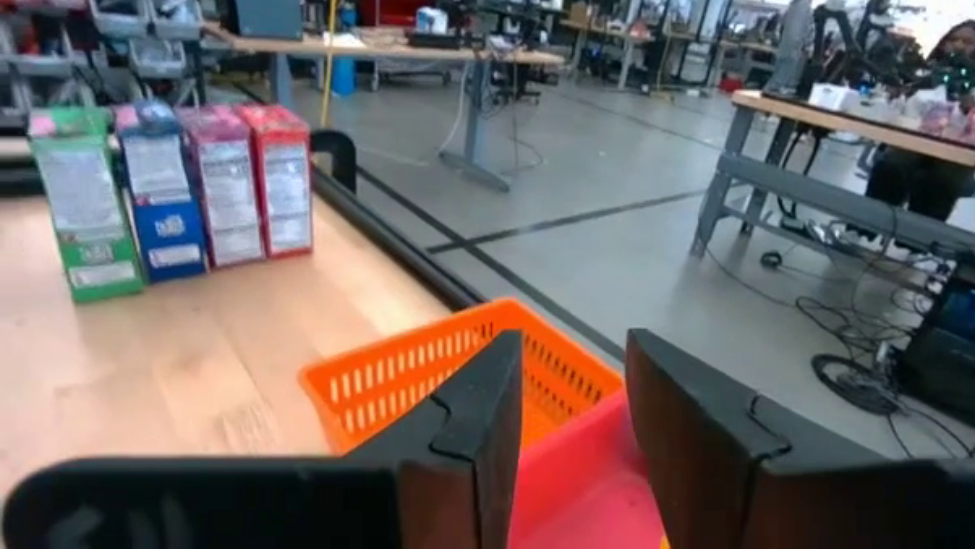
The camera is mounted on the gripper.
- If the image were cropped to keep only x < width / 2, would the green carton at pixel (67, 128) be cut out?
- no
- If the green carton at pixel (67, 128) were shoved to the right across the picture, would it head toward the edge or the middle?
- the middle
